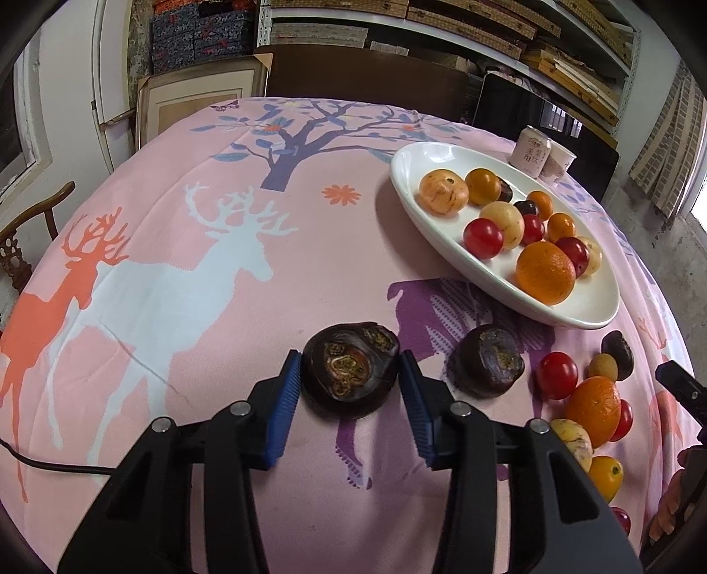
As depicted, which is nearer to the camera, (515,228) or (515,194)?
(515,228)

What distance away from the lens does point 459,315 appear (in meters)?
0.162

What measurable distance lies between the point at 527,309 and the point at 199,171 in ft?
0.967

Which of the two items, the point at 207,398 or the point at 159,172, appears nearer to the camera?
the point at 207,398

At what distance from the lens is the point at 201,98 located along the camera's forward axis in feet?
2.596

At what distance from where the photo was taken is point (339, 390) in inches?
4.02

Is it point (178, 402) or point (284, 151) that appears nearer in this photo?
point (178, 402)

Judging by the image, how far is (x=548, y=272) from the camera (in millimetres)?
140

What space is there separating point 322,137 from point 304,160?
80 mm

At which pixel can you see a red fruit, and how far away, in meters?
(556, 375), 0.118 meters

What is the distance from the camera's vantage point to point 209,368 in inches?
4.56

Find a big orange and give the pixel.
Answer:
(594, 408)

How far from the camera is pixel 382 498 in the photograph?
91 millimetres

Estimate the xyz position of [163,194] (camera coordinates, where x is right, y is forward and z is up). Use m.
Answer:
(-0.165, 0.189, 0.086)

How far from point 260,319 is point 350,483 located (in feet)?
0.306

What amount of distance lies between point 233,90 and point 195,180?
97.0cm

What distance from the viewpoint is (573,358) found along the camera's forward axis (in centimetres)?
15.1

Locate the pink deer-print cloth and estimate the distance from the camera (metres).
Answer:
(176, 220), 0.171 metres

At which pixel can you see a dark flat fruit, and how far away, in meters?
(348,368), 0.106 meters

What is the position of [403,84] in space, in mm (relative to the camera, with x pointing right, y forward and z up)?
(219, 855, 841)

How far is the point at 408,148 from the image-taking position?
9.15 inches
